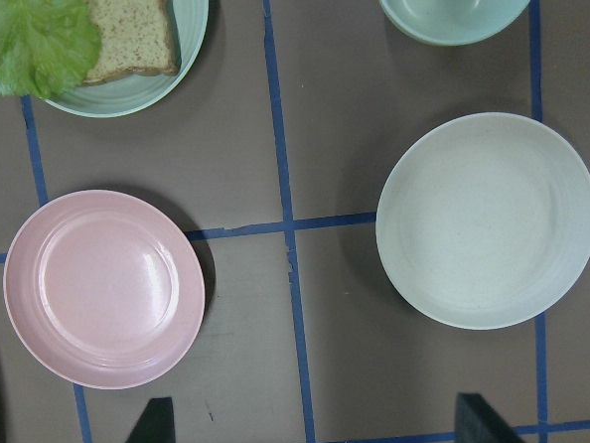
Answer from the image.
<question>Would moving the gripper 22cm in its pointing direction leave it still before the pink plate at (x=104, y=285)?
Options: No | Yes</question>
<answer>Yes</answer>
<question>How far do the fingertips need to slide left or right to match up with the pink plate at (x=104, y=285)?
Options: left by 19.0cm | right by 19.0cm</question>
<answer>left by 19.0cm</answer>
